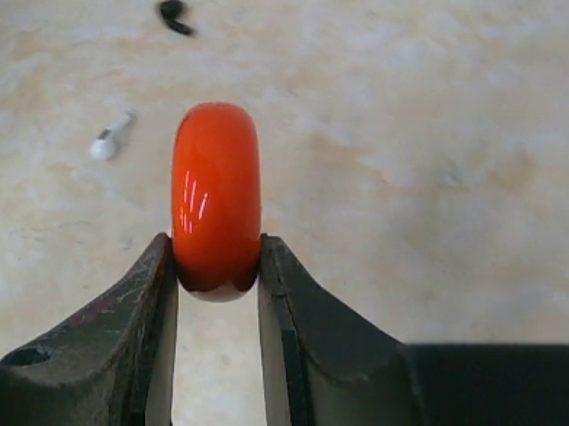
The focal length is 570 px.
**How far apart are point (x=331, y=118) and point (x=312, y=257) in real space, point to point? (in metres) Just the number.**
0.068

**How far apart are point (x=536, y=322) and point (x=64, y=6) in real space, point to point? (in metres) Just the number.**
0.364

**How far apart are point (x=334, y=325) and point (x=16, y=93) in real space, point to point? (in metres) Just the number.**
0.377

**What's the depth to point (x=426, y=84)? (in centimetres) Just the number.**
26.0

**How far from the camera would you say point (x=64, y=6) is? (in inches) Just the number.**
15.6

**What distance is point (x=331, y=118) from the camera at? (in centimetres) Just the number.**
27.6

